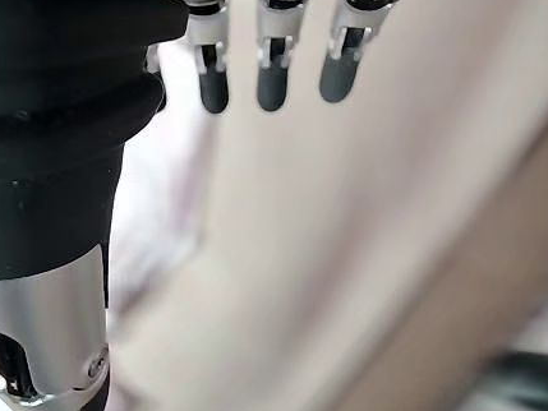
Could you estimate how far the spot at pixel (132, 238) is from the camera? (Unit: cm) 33.2
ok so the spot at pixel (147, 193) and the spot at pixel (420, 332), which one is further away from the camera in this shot spot at pixel (420, 332)
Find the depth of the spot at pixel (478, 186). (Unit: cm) 36.3
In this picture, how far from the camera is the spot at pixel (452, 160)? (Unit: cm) 34.4
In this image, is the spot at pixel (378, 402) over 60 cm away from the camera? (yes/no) No.
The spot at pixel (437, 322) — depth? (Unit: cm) 40.1
